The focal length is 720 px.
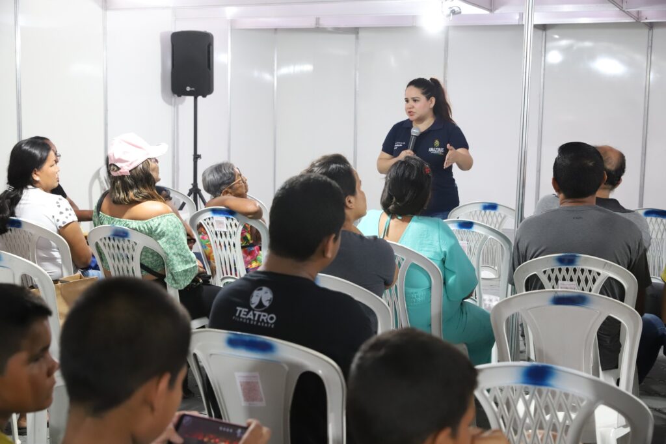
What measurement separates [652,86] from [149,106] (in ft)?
16.9

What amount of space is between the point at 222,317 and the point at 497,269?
9.45 feet

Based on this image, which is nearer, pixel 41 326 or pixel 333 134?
pixel 41 326

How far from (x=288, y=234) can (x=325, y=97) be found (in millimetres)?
6823

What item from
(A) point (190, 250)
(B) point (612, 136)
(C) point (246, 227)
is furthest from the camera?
(B) point (612, 136)

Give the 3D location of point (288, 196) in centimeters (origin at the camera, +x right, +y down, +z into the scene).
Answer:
(-12, -7, 188)

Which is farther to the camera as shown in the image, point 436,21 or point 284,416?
point 436,21

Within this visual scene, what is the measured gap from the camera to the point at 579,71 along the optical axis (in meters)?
7.68

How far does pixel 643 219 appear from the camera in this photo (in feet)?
11.2

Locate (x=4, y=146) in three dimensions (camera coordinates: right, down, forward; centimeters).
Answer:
(-240, -55, 527)

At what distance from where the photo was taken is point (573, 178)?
2.83 m

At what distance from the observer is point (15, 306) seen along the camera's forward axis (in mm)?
1555

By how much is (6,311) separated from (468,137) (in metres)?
7.08

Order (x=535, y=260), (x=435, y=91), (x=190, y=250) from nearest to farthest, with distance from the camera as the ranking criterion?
(x=535, y=260), (x=190, y=250), (x=435, y=91)

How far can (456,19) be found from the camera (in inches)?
287

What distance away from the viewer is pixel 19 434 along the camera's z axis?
3.11 metres

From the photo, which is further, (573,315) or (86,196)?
(86,196)

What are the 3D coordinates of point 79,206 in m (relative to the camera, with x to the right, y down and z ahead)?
(-2.22, -0.13, 6.32)

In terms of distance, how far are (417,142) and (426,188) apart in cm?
203

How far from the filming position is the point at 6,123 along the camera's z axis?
209 inches

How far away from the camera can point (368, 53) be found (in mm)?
8328

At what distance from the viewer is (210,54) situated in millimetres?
7309

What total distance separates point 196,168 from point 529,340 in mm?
5390
